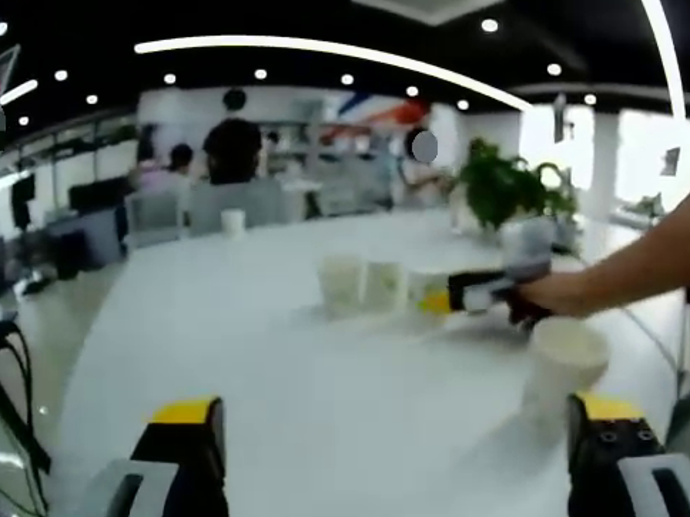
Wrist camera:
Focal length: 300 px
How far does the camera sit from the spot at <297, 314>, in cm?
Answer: 46.8 cm
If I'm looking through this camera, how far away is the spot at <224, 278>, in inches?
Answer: 24.5 in
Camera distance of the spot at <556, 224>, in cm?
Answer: 74.1 cm
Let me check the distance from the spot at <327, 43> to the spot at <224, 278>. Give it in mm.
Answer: 3660 mm
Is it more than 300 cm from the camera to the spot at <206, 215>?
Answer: no
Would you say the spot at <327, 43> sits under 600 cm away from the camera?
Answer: yes
